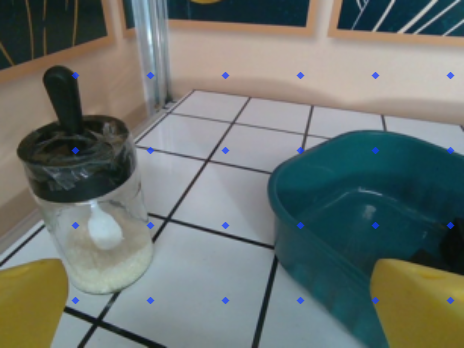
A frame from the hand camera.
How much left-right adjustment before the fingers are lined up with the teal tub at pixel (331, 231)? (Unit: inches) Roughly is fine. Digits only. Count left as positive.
-4
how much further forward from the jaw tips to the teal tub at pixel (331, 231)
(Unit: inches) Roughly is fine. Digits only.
5
